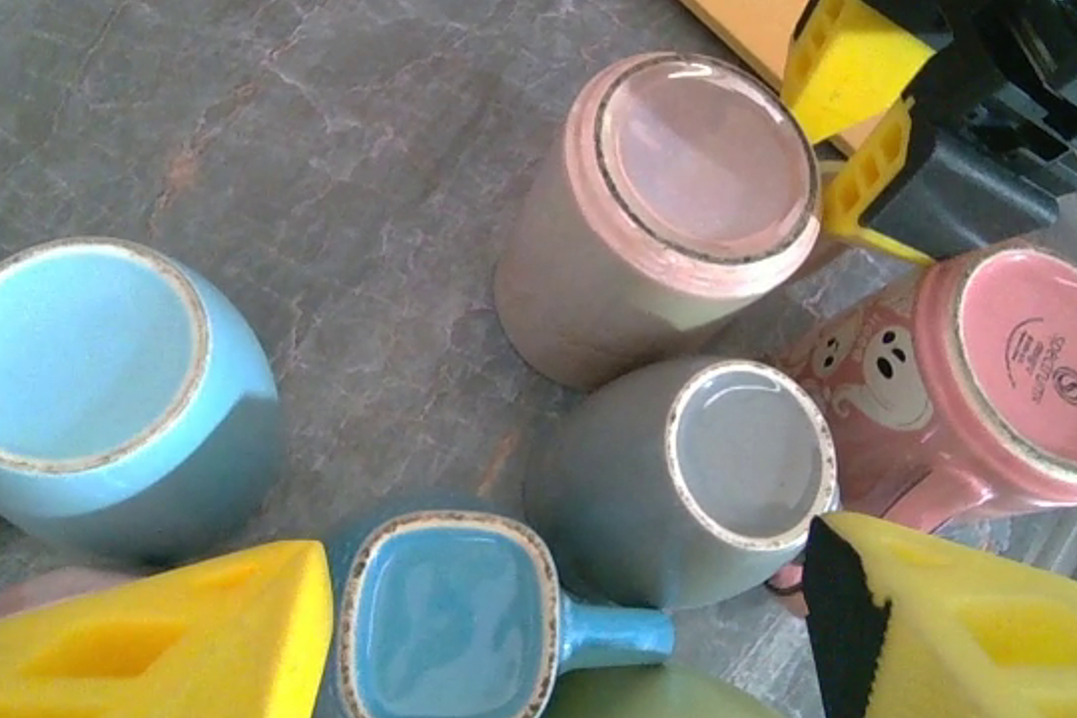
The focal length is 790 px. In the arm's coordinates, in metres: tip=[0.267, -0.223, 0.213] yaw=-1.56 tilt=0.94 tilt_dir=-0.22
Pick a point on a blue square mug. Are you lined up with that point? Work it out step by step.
Blue square mug: pixel (449, 625)
Going straight down, the gripper lands at: (443, 597)
Error right in the image ≈ 0.001 m
Error up in the image ≈ -0.006 m
Image right, in the arm's axes = (cos(yaw), sin(yaw)) = (cos(-1.56), sin(-1.56)) = (0.011, -1.000)
Image up, in the arm's axes = (-sin(yaw), cos(yaw)) = (1.000, 0.011)
Move = error right · image right + error up · image up = 0.001 · (0.011, -1.000) + (-0.006) · (1.000, 0.011) = (-0.006, -0.001) m
New position = tip + move = (0.267, -0.223) + (-0.006, -0.001) = (0.261, -0.224) m
Distance to move = √((-0.006)² + (-0.001)²) = 0.006 m
Lined up (within 0.02 m)? 0.006 < 0.02, so yes
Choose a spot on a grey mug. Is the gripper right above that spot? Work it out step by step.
Grey mug: pixel (724, 473)
Going straight down, the gripper lands at: (443, 597)
Error right in the image ≈ 0.074 m
Error up in the image ≈ 0.032 m
Image right, in the arm's axes = (cos(yaw), sin(yaw)) = (cos(-1.56), sin(-1.56)) = (0.011, -1.000)
Image up, in the arm's axes = (-sin(yaw), cos(yaw)) = (1.000, 0.011)
Move = error right · image right + error up · image up = 0.074 · (0.011, -1.000) + 0.032 · (1.000, 0.011) = (0.033, -0.074) m
New position = tip + move = (0.267, -0.223) + (0.033, -0.074) = (0.300, -0.297) m
Distance to move = √(0.033² + (-0.074)²) = 0.081 m
Lined up (within 0.02 m)? 0.081 ≥ 0.02, so no
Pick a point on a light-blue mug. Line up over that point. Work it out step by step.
Light-blue mug: pixel (76, 393)
Going straight down, the gripper lands at: (443, 597)
Error right in the image ≈ -0.086 m
Error up in the image ≈ 0.041 m
Image right, in the arm's axes = (cos(yaw), sin(yaw)) = (cos(-1.56), sin(-1.56)) = (0.011, -1.000)
Image up, in the arm's axes = (-sin(yaw), cos(yaw)) = (1.000, 0.011)
Move = error right · image right + error up · image up = -0.086 · (0.011, -1.000) + 0.041 · (1.000, 0.011) = (0.040, 0.086) m
New position = tip + move = (0.267, -0.223) + (0.040, 0.086) = (0.307, -0.137) m
Distance to move = √(0.040² + 0.086²) = 0.095 m
Lined up already (within 0.02 m)? 0.095 ≥ 0.02, so no
